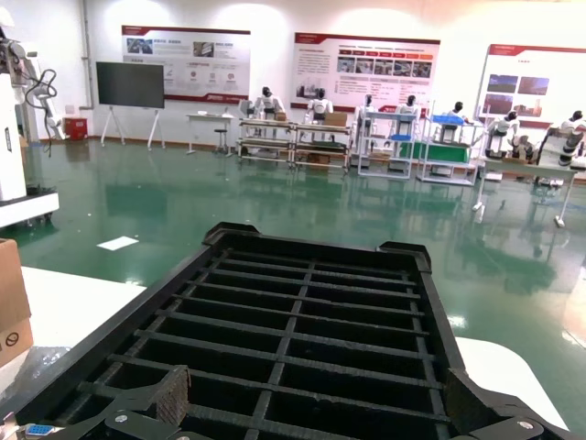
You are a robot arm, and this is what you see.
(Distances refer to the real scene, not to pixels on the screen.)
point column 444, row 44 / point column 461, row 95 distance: 86 centimetres.
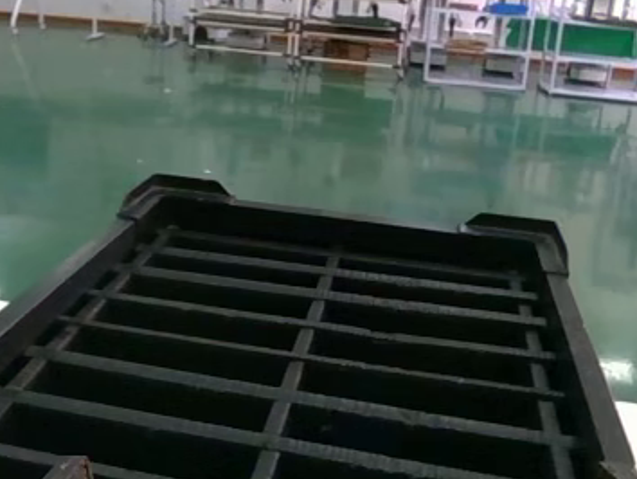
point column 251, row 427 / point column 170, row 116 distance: 412 centimetres.
